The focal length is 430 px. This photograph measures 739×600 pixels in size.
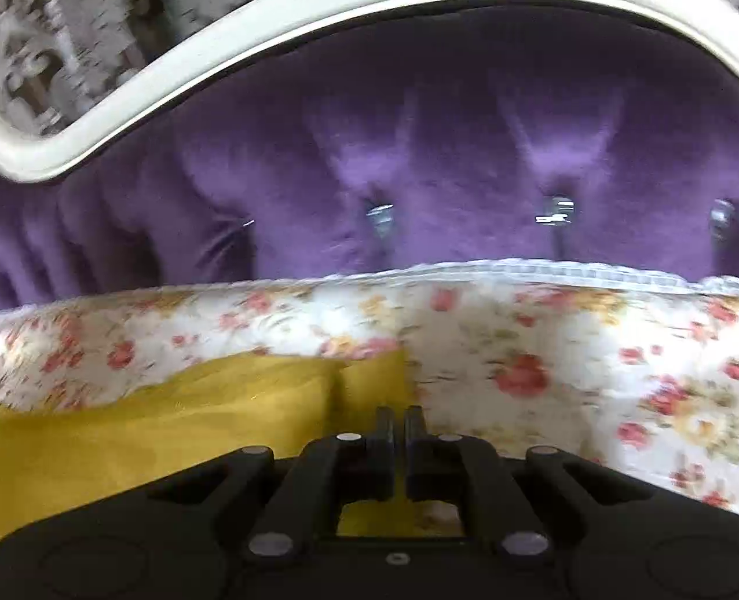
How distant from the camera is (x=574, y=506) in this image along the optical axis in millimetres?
60

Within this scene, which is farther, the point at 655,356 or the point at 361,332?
the point at 361,332

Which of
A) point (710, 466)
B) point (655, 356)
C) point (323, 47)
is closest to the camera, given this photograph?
point (710, 466)

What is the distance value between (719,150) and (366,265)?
21.2 centimetres

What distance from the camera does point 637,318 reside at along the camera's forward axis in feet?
0.565

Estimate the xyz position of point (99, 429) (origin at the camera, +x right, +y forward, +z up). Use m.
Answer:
(-0.145, 0.189, -0.066)

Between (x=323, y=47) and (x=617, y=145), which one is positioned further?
(x=323, y=47)

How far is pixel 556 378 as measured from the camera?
163mm

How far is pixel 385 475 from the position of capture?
93 mm

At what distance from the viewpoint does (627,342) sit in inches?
6.57

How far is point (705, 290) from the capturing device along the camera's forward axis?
181 mm

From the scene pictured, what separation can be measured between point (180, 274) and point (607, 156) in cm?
28.6

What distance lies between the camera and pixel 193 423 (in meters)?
0.181

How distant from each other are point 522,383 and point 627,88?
0.497 ft

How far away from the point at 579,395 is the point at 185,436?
17.1 centimetres

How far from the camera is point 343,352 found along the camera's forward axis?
0.201 m

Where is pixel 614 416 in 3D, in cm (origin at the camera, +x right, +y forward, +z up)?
(9.5, 14.4, -4.5)

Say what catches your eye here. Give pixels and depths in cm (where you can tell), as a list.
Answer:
- patterned curtain (76, 25)
- yellow cloth (163, 431): 18.2 cm
- floral cover (626, 373): 15.8 cm
